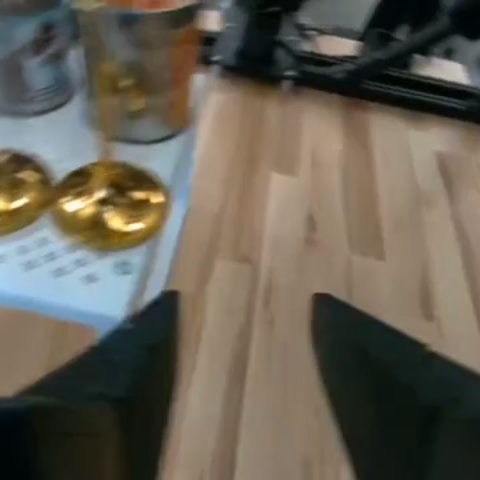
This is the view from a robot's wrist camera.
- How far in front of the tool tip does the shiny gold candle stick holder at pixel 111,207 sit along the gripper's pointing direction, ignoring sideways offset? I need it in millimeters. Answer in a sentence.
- For the fingertips to be even with the shiny gold candle stick holder at pixel 111,207, the arm must advance 138 mm.
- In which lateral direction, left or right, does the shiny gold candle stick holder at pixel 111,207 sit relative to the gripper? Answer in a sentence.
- Aligning the TCP with the shiny gold candle stick holder at pixel 111,207 requires a shift to the left.
